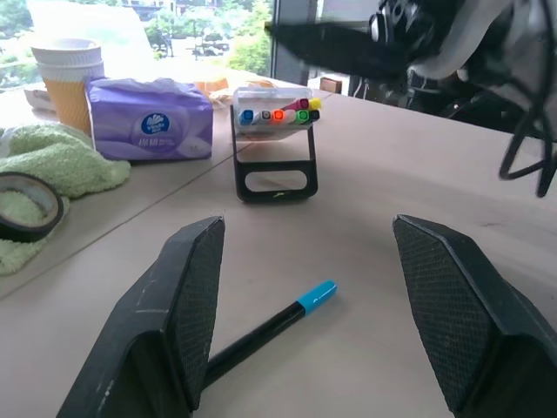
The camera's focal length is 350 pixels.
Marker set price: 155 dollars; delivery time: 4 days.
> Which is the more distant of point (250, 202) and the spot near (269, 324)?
Of point (250, 202) and the spot near (269, 324), the one farther from the camera is point (250, 202).
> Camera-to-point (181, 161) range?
Along the camera's viewing axis, point (181, 161) is 37.5 cm out.
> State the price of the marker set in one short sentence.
The marker set costs 155 dollars.
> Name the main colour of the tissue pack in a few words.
Mostly purple.
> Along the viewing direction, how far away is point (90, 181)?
The range from the camera to point (90, 181) is 29.7 cm.
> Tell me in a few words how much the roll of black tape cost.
Can't tell from the photo.
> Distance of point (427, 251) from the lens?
From the viewpoint of this photo, point (427, 251) is 8.2 cm away.
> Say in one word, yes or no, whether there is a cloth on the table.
Yes
